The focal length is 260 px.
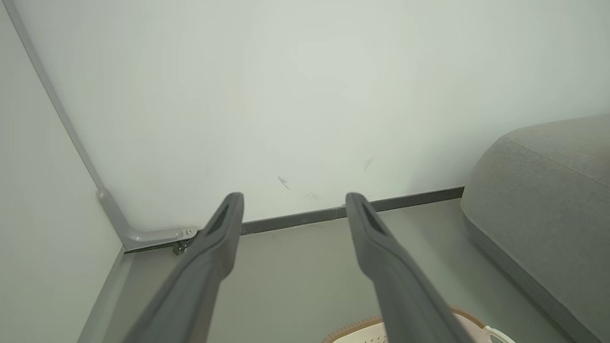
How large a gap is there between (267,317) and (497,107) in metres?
0.889

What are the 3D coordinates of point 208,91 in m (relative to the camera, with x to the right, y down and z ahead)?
(-0.241, -0.199, 0.637)

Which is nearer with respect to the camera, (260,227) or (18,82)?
(18,82)

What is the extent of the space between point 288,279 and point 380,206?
41.5 centimetres

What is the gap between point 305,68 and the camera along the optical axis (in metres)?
0.647

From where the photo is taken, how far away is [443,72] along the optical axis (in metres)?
0.701

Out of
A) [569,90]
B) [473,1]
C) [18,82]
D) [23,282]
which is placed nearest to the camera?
[23,282]

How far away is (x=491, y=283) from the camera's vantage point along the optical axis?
2.096 feet

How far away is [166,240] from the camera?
741 millimetres

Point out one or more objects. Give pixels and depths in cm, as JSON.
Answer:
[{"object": "seat", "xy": [560, 202], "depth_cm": 45.5}]

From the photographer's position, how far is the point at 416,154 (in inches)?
32.18

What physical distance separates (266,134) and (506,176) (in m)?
0.583

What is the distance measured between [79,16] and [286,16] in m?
0.450

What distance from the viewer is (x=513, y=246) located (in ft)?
1.805

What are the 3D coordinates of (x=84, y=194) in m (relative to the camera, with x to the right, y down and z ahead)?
(-0.556, 0.058, 0.614)

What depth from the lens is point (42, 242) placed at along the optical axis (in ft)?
1.526

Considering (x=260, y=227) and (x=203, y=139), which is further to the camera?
(x=260, y=227)

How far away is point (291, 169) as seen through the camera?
77.3 cm
